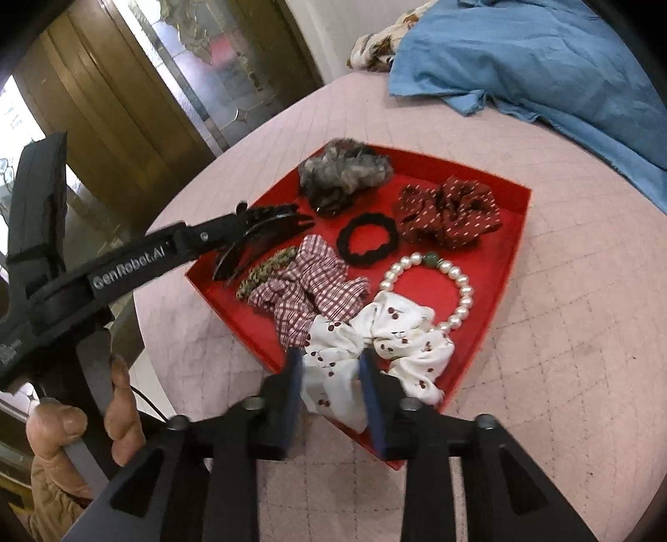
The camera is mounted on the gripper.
how far point (459, 255) from point (393, 368)
A. 110 mm
B. 175 mm
A
Between point (389, 140) and point (407, 397), how far is it?
A. 203 mm
B. 74 mm
C. 336 mm
D. 123 mm
C
Report the depth value at point (459, 255).
A. 89 mm
B. 182 mm
B
Point (389, 140) and point (407, 397): which one is nearer to the camera?
A. point (389, 140)
B. point (407, 397)
B
Next: point (393, 368) or point (347, 317), which is closer to the camera?
A. point (393, 368)
B. point (347, 317)
A
Distance from point (342, 111) to point (347, 317)?
A. 446 mm
B. 106 mm
C. 52 mm
D. 217 mm
A
